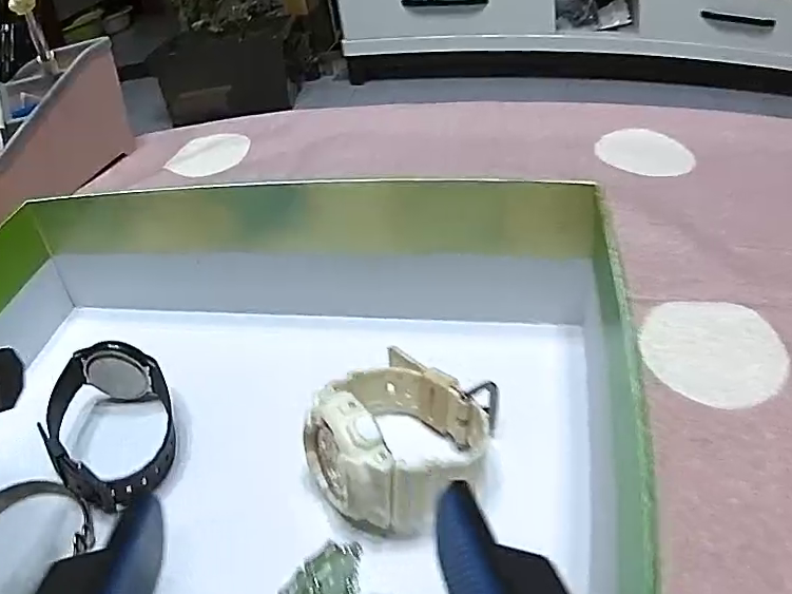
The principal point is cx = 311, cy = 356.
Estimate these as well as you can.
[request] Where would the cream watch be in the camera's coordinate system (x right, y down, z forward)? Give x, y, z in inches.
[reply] (1.0, 2.0, 7.8)
